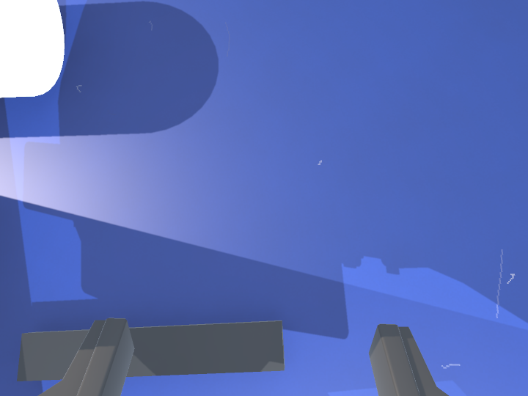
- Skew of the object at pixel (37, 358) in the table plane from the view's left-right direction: 3 degrees
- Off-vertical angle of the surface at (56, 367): 90 degrees
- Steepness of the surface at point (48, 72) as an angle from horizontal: 90 degrees
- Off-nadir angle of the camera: 16 degrees
